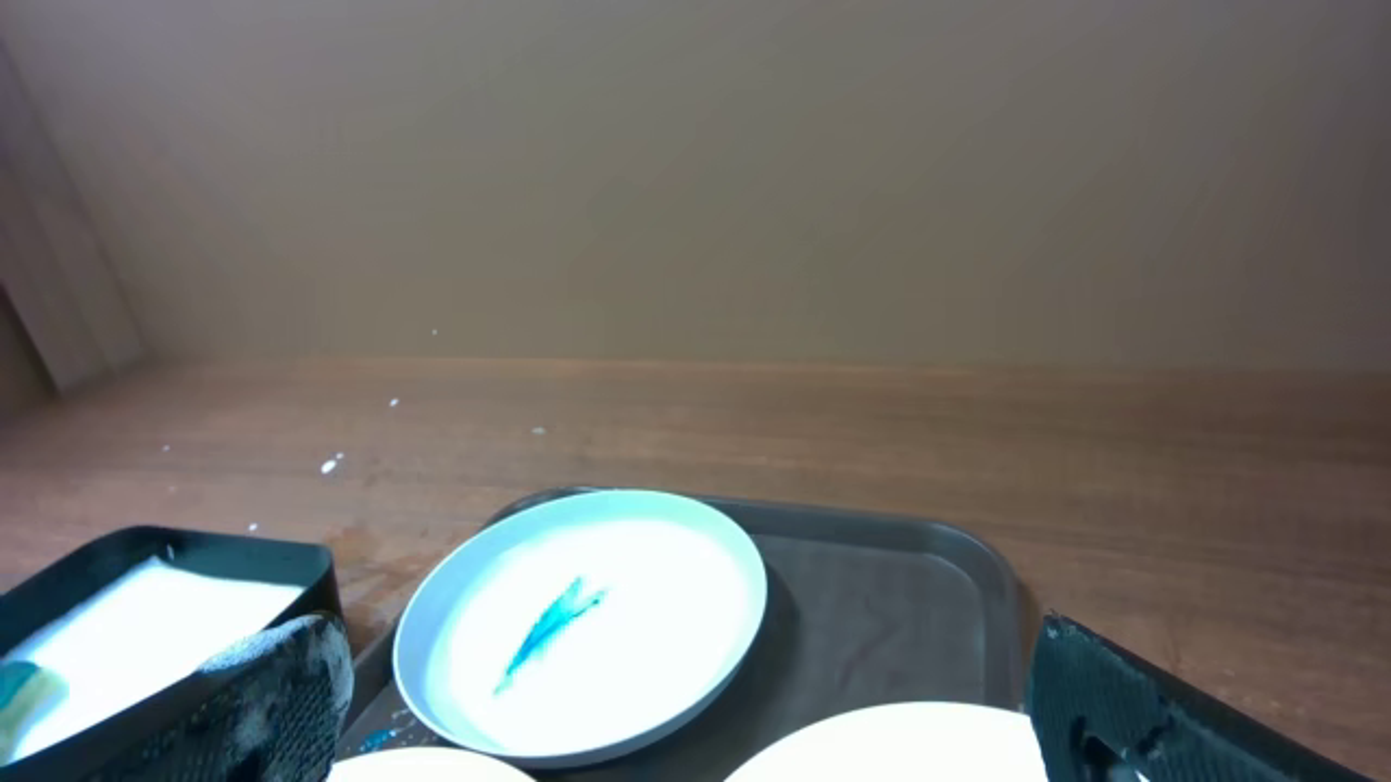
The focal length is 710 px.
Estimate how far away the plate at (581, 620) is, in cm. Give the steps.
True span ≈ 18.2 cm
Opposite edges: (411, 708), (755, 548)
Span in pixels = √((755 − 411)² + (708 − 548)²) = 379 px
Distance from the camera = focal length × true span ÷ span in pixels = 710 × 18.2 ÷ 379 = 34.1 cm
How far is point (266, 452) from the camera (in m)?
0.604
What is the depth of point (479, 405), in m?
0.639
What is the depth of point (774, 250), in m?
0.597
